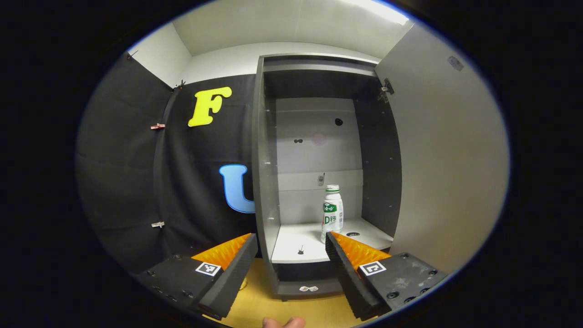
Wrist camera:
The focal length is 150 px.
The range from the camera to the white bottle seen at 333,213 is 360 millimetres.
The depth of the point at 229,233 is 697 millimetres.
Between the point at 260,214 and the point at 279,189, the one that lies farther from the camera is the point at 279,189.
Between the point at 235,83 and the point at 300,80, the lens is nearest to the point at 300,80.
